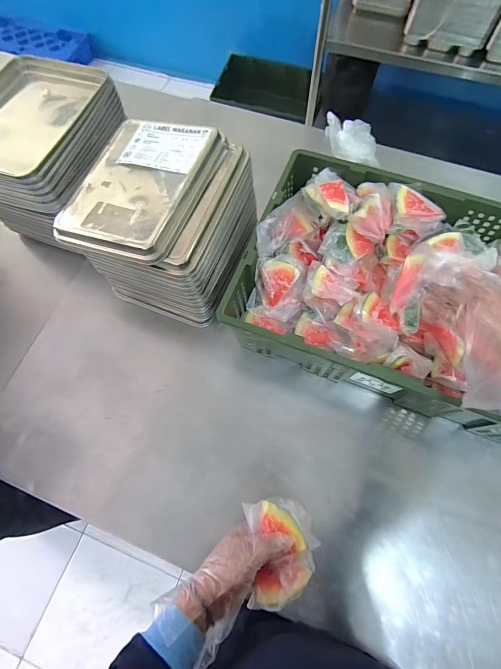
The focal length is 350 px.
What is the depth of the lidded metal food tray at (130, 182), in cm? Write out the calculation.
Opposite edges: (162, 122), (84, 255)
Actual size ~ 26.5 cm
Size in pixels = sqrt((162 - 84)**2 + (255 - 122)**2) = 154 px
Depth = focal length * actual size / size in pixels = 350 * 26.5 / 154 = 60.2 cm
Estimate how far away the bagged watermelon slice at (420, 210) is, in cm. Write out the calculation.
Opposite edges: (392, 214), (445, 214)
Actual size ~ 9.6 cm
Size in pixels = 445 - 392 = 53 px
Depth = focal length * actual size / size in pixels = 350 * 9.6 / 53 = 63.4 cm
